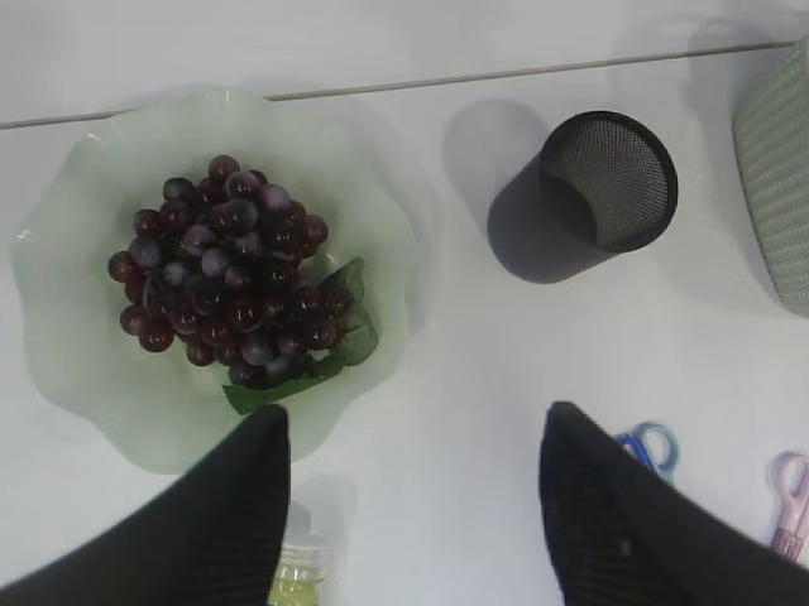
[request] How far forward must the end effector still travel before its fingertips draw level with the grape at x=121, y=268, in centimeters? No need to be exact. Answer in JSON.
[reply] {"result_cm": 23}
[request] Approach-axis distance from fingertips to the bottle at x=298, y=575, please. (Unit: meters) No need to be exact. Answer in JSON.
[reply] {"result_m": 0.16}
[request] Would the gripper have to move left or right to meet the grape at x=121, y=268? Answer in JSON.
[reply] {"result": "left"}
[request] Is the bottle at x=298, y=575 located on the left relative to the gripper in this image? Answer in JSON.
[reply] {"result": true}
